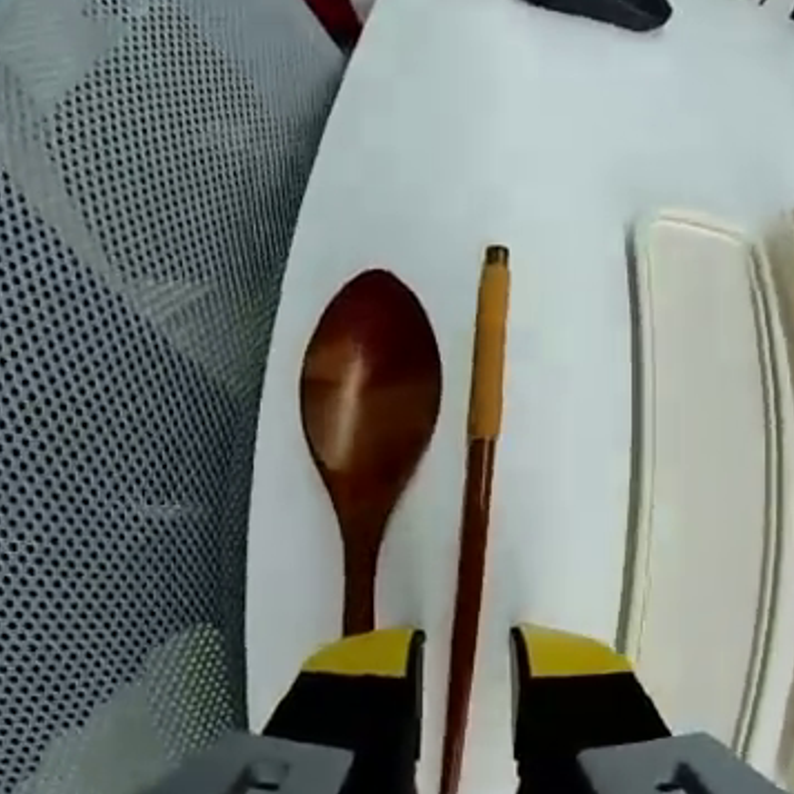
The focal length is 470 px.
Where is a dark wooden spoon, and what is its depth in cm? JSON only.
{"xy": [370, 390], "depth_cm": 12.5}
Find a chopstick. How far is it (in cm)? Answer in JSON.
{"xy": [492, 299], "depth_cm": 14.3}
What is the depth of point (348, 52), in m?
0.187
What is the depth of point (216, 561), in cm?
14.6
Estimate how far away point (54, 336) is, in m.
0.088
